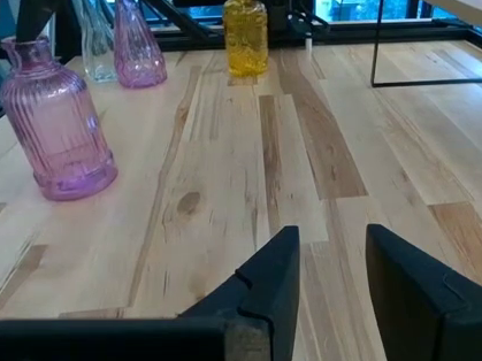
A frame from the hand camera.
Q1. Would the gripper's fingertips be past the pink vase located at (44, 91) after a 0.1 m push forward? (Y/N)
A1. N.

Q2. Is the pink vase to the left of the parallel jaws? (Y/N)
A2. Y.

